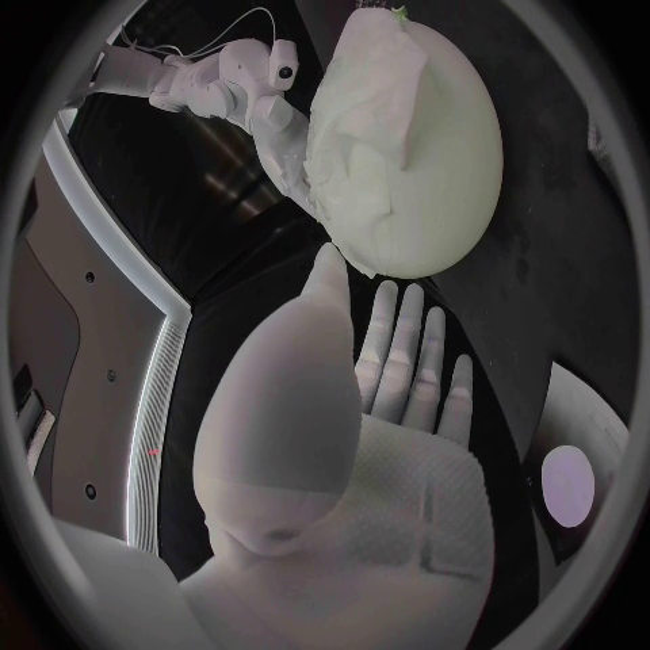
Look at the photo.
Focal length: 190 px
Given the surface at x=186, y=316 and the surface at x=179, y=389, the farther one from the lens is the surface at x=186, y=316.
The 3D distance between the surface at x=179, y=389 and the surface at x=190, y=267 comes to 63.7cm.
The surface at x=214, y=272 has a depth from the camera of 106.2cm.
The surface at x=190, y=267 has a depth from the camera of 98.9cm.
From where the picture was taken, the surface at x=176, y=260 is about 93.1cm away.
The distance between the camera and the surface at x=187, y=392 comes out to 86.1cm.
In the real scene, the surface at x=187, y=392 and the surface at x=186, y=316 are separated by 47.9cm, point to point.
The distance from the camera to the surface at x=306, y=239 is 88.3cm.
